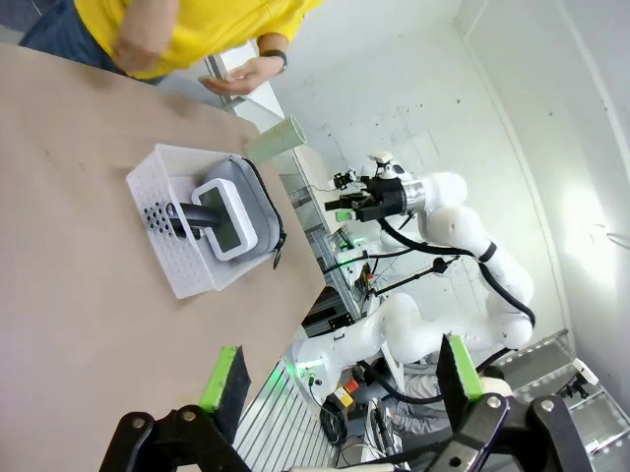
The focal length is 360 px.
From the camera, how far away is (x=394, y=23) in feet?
9.042

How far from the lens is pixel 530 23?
1.888 metres

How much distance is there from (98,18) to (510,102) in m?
3.296

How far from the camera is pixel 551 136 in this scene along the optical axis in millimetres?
2399

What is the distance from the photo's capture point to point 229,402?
0.116 meters

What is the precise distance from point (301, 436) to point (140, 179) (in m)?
0.762

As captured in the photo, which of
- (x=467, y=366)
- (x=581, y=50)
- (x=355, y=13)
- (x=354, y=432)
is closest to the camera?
(x=467, y=366)

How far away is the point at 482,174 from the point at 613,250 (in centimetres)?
148.7

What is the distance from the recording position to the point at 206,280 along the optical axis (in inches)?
17.92

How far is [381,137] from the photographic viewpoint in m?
3.372

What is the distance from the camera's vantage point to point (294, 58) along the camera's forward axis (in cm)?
299.3

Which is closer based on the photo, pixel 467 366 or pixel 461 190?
pixel 467 366

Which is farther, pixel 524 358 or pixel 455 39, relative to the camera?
pixel 524 358

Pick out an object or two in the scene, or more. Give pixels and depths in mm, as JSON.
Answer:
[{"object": "basket", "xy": [183, 261], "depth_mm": 460}, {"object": "pale green cup", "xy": [276, 140], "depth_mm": 937}]

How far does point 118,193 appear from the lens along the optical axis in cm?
43.7

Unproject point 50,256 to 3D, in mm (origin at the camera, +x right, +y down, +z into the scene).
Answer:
(-275, 15, 300)

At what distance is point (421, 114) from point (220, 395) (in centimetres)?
354.0

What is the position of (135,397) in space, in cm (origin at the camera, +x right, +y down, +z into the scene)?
(-19.8, 17.2, 33.3)
